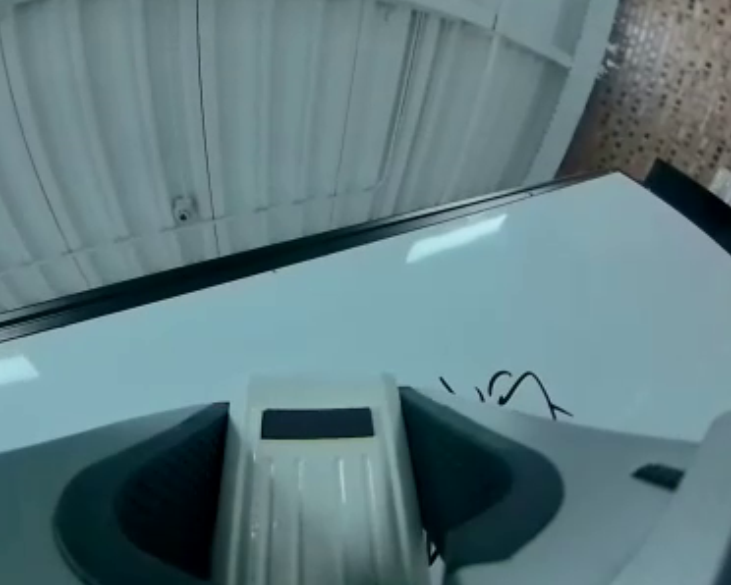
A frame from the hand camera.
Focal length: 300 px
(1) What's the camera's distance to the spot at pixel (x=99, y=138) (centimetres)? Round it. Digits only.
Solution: 75
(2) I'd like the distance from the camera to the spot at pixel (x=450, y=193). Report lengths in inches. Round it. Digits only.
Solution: 91
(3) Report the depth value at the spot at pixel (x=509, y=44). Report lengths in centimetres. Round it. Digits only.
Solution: 157
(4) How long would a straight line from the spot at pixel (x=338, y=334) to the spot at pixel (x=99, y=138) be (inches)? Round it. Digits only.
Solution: 51
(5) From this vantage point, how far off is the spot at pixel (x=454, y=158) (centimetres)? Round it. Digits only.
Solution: 208
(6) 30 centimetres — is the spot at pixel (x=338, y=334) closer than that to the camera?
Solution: yes
